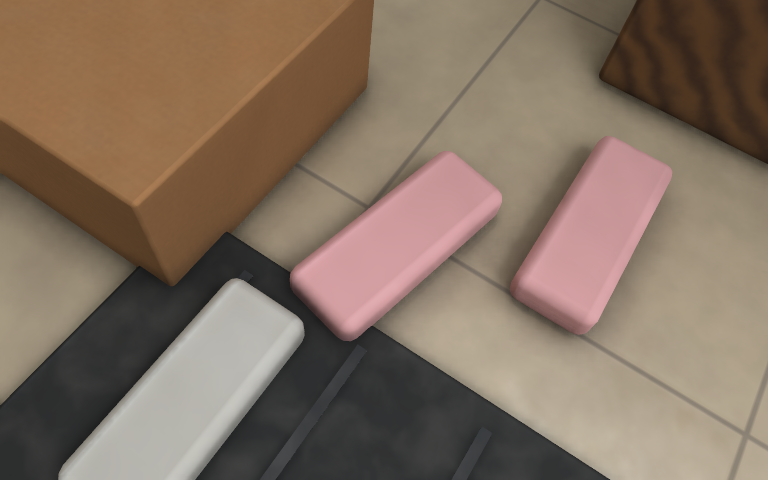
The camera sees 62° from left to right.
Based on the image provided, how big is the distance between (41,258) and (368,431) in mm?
411

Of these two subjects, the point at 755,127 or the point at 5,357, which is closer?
the point at 5,357

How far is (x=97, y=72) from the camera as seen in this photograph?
617 millimetres

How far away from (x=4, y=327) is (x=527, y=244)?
0.586 m

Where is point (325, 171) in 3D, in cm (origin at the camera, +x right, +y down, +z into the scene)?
(-7.3, -8.6, 80.0)

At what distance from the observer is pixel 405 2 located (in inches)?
37.99

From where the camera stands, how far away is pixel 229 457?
0.606 m

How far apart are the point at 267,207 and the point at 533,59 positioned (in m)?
0.450

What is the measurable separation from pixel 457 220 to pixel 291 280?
0.197m

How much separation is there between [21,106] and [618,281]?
0.657 m

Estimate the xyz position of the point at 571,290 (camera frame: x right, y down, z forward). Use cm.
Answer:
(20.2, 5.4, 68.8)

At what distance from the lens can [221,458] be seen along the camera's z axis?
0.605m

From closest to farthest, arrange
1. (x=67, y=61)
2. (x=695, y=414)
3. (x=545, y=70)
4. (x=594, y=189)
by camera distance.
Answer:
(x=67, y=61), (x=695, y=414), (x=594, y=189), (x=545, y=70)

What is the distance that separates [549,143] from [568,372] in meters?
0.315

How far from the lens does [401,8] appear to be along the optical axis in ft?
3.142

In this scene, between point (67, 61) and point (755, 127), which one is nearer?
point (67, 61)

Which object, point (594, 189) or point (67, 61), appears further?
point (594, 189)

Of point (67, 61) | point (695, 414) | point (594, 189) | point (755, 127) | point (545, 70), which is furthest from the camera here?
point (545, 70)

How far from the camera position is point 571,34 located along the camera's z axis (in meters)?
0.960

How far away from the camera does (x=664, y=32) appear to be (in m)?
0.803

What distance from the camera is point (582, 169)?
0.781 m

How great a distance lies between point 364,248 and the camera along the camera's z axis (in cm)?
69.3

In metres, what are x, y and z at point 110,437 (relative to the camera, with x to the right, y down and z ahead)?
(-0.247, 0.178, 0.576)
